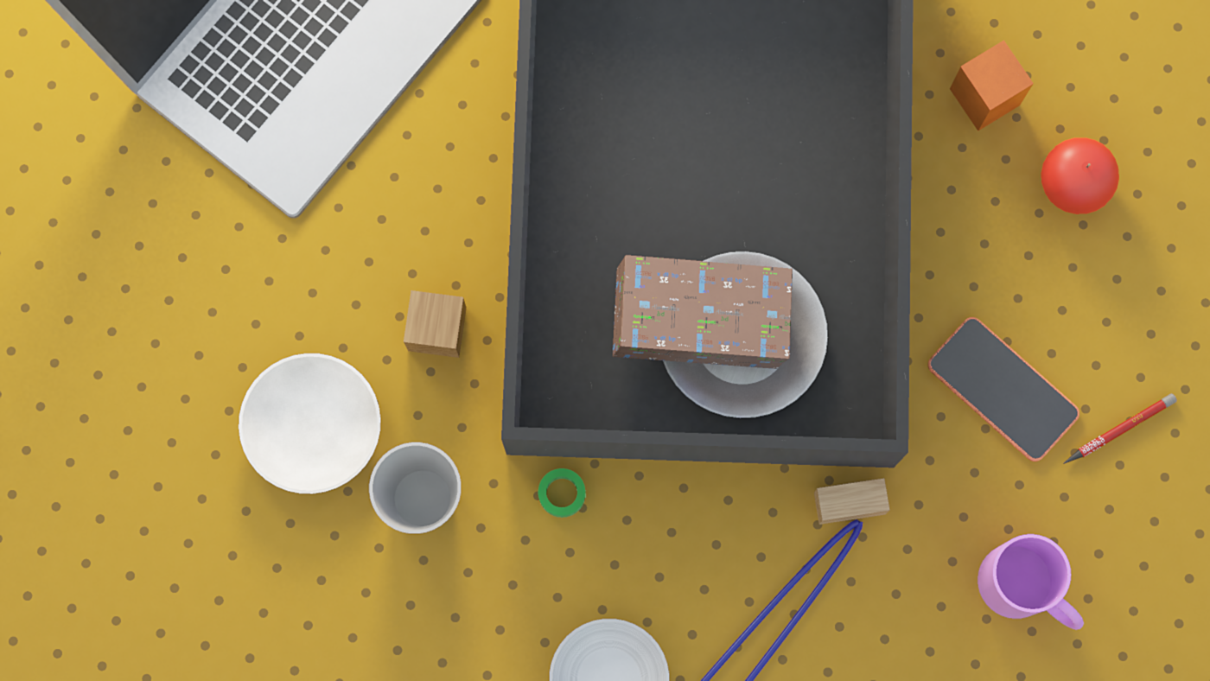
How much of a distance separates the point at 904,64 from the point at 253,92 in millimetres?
683

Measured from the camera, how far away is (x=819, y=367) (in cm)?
240.2

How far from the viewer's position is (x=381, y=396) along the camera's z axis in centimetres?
242.4

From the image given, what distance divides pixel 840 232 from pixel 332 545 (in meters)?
0.621

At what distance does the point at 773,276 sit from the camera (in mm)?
2363

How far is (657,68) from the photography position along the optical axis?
2484mm

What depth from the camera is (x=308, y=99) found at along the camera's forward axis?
2.469 meters

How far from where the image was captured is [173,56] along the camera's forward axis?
2.478m

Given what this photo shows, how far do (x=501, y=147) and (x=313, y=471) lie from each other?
0.395 m

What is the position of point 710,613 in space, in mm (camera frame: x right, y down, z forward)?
(108, 278, 2383)

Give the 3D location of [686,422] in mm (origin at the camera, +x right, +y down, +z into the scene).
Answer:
(84, 84, 2415)

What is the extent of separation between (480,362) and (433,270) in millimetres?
110

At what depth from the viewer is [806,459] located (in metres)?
2.366

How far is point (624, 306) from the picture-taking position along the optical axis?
7.666 ft
